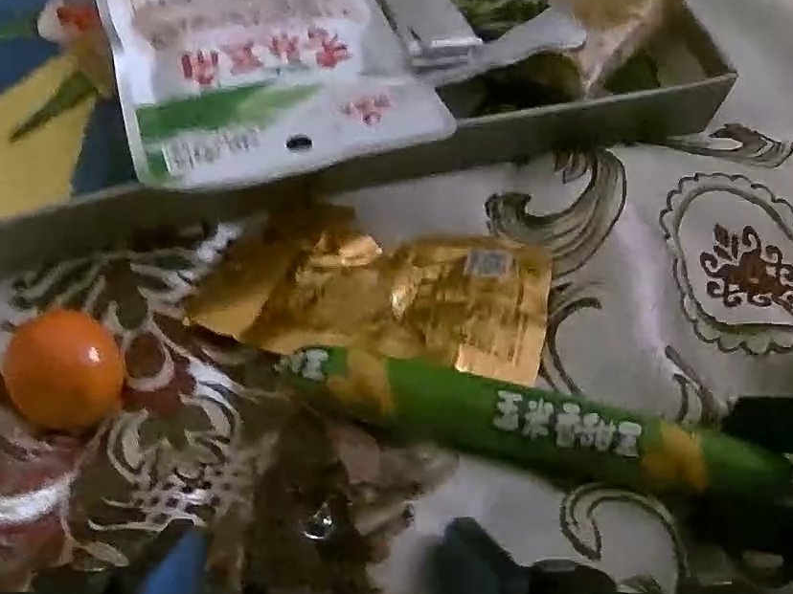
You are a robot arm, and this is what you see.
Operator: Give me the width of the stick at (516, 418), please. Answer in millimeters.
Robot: The real width of the stick at (516, 418) is roughly 19 mm.
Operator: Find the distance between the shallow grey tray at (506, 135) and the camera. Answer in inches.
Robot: In this image, the depth of the shallow grey tray at (506, 135) is roughly 8.8 in.
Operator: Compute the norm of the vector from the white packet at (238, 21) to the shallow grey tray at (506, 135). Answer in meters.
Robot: Measured point to point, the white packet at (238, 21) and the shallow grey tray at (506, 135) are 0.099 m apart.
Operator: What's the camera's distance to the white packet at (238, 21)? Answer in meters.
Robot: The camera sees the white packet at (238, 21) at a depth of 0.225 m.
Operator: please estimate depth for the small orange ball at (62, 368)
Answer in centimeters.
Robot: In this image, the depth of the small orange ball at (62, 368) is roughly 18.3 cm.
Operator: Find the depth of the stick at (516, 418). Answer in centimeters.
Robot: From where the picture was taken, the stick at (516, 418) is about 16.6 cm away.
